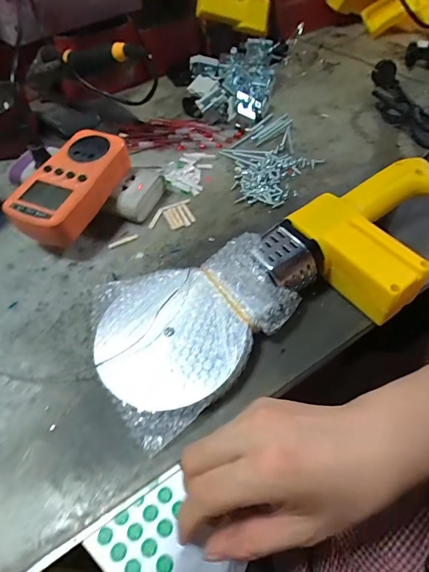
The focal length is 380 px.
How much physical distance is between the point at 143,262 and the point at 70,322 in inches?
3.42

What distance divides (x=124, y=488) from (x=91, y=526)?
1.06 inches

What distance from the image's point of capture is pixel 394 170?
14.06 inches

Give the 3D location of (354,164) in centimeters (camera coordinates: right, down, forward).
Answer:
(16.4, -14.2, 44.8)

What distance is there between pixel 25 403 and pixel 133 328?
0.096 metres

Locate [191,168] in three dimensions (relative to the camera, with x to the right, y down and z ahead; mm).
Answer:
(-27, -139, 453)

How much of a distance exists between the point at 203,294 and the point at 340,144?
0.299 meters

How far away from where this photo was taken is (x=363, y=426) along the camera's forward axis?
21.2cm

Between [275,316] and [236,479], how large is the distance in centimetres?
13.5

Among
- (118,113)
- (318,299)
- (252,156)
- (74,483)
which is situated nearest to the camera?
(74,483)

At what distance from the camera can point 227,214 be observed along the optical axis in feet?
1.338

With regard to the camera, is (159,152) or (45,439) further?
(159,152)

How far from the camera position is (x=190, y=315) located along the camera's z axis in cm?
29.9

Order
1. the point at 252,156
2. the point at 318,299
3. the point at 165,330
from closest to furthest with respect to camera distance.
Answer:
the point at 165,330
the point at 318,299
the point at 252,156

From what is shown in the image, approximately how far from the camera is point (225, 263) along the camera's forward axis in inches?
12.26

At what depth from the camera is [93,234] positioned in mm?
408

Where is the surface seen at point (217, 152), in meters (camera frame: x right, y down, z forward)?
(0.004, -0.165, 0.473)

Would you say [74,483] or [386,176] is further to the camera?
[386,176]

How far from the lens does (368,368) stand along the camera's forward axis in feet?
1.399

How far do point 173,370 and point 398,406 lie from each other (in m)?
0.149

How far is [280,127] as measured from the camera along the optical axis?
50.0cm

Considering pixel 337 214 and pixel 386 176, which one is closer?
pixel 337 214

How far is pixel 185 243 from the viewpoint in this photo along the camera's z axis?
38.3cm
